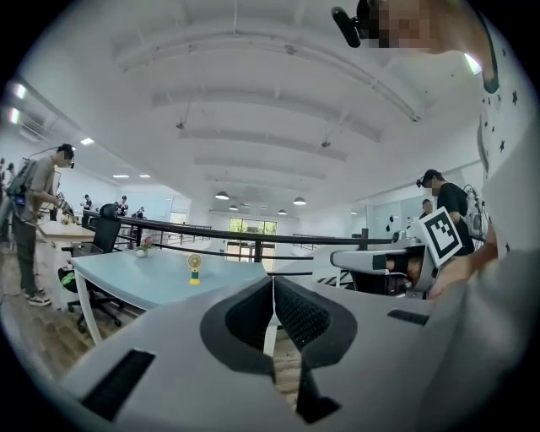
the fan near column 195, row 265 observed depth - 0.57 metres
farthest of the point at column 297, row 181 and the point at column 191, row 186 - the point at column 297, row 181
the point at column 375, row 150 depth value - 2.79 metres
range to the point at column 294, row 180 - 5.16 metres
greater camera distance (the point at column 195, row 276, the point at column 160, row 238) - the point at column 160, row 238
